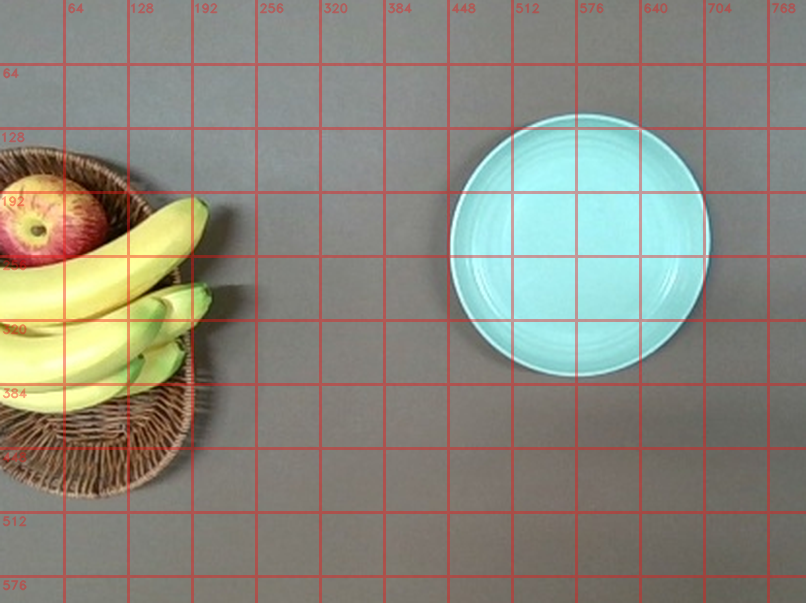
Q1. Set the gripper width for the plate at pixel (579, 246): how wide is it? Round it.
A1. 20 centimeters.

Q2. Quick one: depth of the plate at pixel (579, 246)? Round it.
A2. 60 centimeters.

